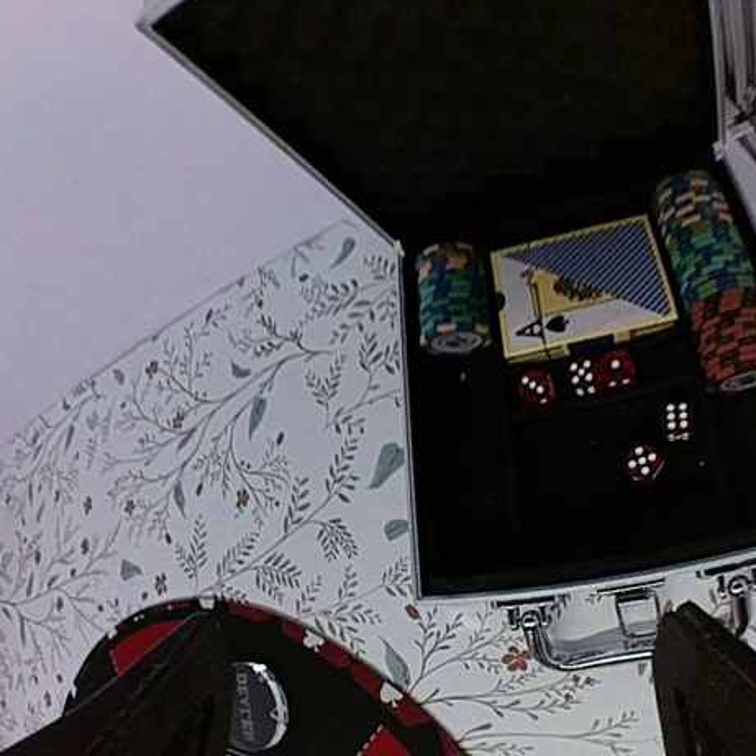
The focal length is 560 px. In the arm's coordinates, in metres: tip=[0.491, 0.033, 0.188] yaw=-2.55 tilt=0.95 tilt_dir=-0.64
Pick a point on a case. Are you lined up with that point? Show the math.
Case: pixel (496, 109)
Going straight down, the gripper lands at: (604, 608)
Gap right in the picture ≈ -0.001 m
Gap up in the picture ≈ 0.220 m
Picture right, in the arm's axes = (cos(yaw), sin(yaw)) = (cos(-2.55), sin(-2.55)) = (-0.830, -0.558)
Picture up, in the arm's axes = (-sin(yaw), cos(yaw)) = (0.558, -0.830)
Move = gap right * picture right + gap up * picture up = -0.001 * (-0.830, -0.558) + 0.220 * (0.558, -0.830) = (0.124, -0.182) m
Goal = tip + move = (0.491, 0.033) + (0.124, -0.182) = (0.615, -0.149) m
Distance to move = sqrt(0.124^2 + (-0.182)^2) = 0.220 m
Lined up (within 0.02 m)? 0.220 >= 0.02, so no
